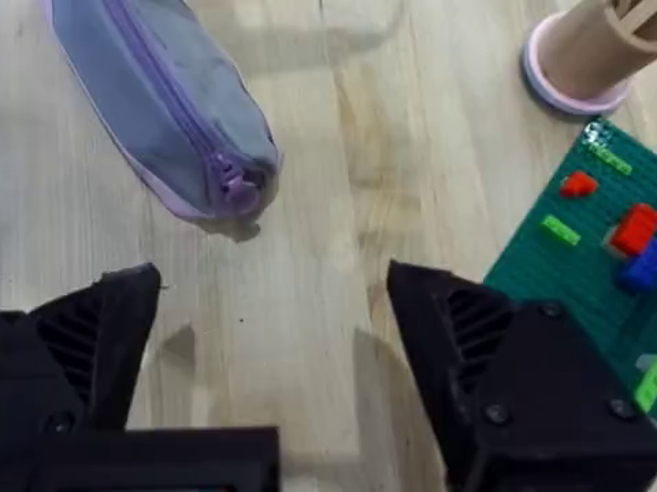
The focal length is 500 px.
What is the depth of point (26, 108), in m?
0.33
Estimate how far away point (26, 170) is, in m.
0.32
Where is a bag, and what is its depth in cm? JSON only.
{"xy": [174, 104], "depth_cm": 24.0}
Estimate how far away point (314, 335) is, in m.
0.31
